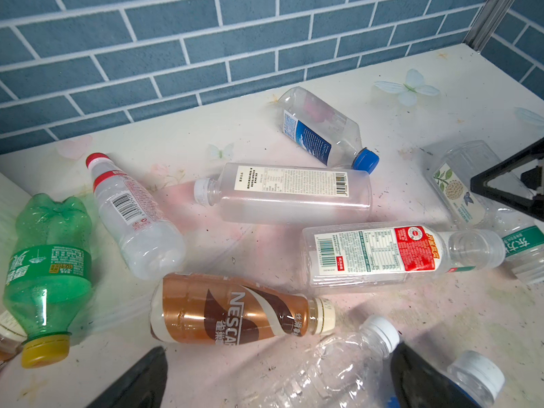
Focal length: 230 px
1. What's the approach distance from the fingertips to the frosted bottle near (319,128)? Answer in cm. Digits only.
27.4
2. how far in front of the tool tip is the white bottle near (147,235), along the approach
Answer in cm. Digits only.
13.9
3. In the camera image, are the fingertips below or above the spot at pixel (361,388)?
above
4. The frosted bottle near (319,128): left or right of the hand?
right
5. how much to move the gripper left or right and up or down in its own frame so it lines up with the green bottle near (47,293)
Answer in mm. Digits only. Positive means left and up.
[208, -58]
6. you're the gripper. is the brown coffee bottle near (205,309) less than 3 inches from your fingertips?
no
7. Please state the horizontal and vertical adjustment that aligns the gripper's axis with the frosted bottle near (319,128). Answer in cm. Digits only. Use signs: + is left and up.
[-6.1, 5.5]
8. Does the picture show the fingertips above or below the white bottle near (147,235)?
below
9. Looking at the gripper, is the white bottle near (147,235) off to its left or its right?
left
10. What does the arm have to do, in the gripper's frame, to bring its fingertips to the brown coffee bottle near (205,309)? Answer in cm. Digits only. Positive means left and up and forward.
[5.9, -6.0, 8.2]
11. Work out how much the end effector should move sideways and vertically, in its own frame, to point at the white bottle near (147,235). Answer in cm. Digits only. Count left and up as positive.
[12.8, -2.5]
